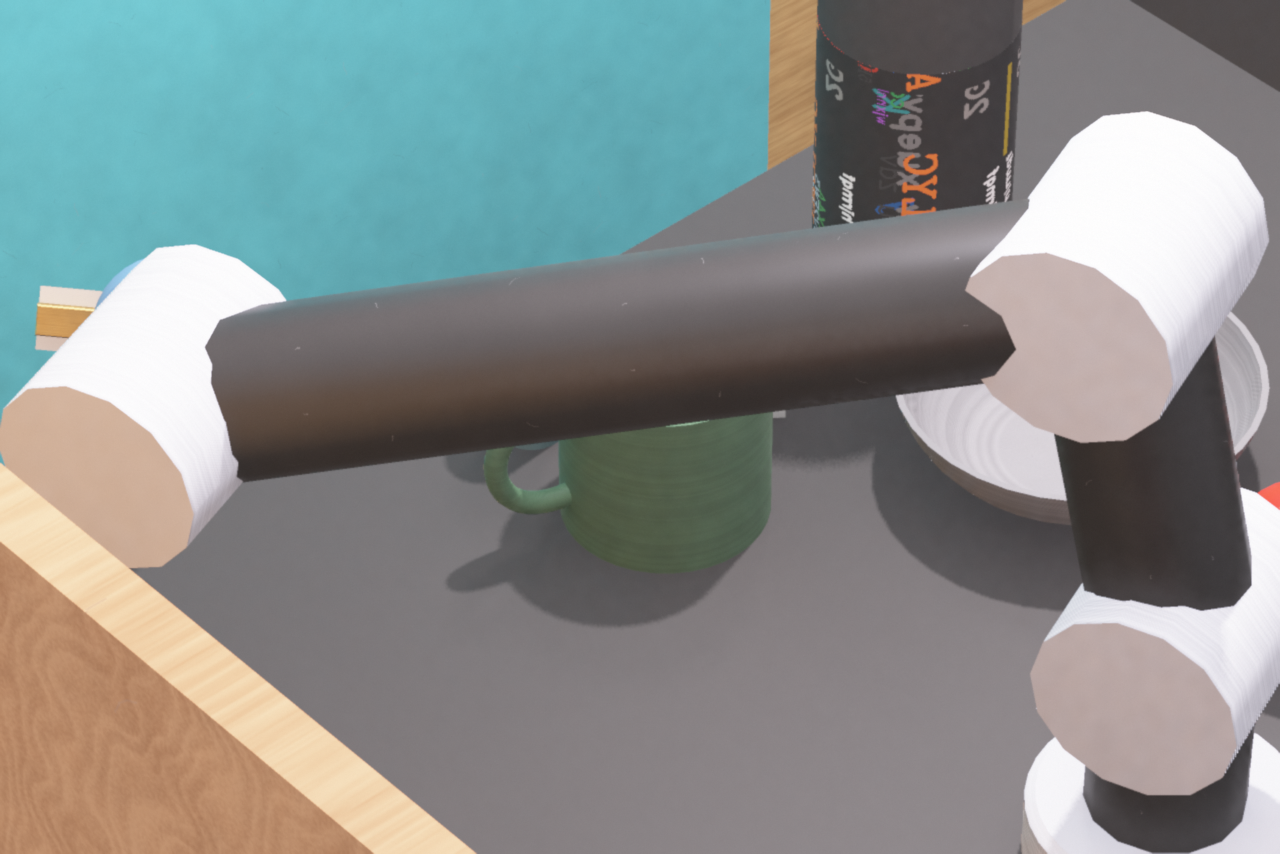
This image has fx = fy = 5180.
Tell me which of point <1258, 481> and point <93, 438> is more distant from the lens. Reply in plain English.
Answer:
Point <1258, 481> is further.
dist point <1258, 481> to point <832, 57>? (Unit: meters) Reply in plain English.
Answer:
Roughly 0.26 m.
For this image, is point <832, 57> less than 3 m away from the camera?
Answer:
yes
How much distance separates the camera from point <129, 342>? (Unit: meters) Reply in plain English.
Answer:
Point <129, 342> sits about 1.89 m away.
